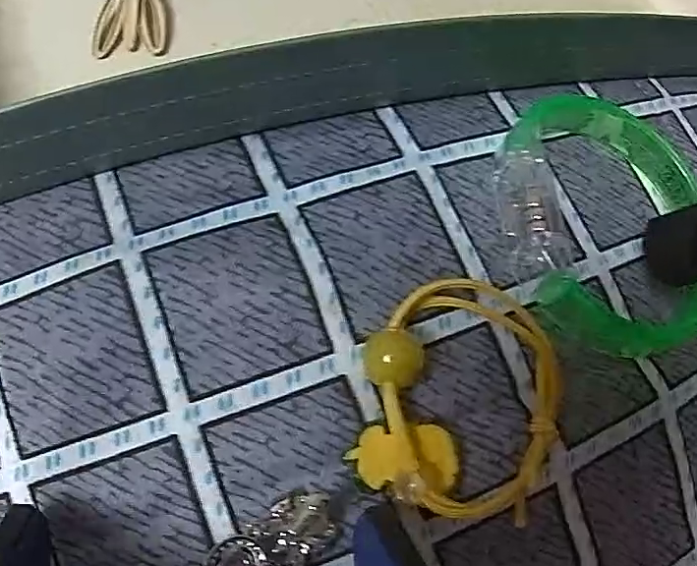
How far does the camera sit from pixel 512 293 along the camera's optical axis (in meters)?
0.150

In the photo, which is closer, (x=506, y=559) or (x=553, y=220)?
(x=506, y=559)

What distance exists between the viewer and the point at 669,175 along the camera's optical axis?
17.3 centimetres

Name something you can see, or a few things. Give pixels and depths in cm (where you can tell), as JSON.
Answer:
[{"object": "yellow hair tie", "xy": [463, 396]}, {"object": "tray wall", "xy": [291, 101], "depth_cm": 14.8}]

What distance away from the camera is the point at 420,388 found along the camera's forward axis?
13.6cm

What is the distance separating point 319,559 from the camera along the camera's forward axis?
11.7 cm

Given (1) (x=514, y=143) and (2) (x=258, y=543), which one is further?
(1) (x=514, y=143)

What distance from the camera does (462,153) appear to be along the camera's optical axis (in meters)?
0.165

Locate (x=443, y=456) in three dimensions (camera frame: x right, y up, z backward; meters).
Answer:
(0.021, -0.036, -0.126)

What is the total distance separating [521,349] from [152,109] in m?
0.103

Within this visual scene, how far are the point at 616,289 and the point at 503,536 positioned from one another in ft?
0.244

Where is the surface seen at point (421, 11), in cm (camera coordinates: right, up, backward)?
(2.7, 8.8, -18.3)

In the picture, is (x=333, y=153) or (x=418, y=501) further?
(x=333, y=153)

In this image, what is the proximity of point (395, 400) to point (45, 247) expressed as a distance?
3.50 inches

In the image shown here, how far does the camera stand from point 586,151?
0.582 ft

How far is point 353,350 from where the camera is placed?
0.136 m

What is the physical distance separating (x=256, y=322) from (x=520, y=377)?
0.212ft

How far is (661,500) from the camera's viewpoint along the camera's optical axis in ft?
0.453
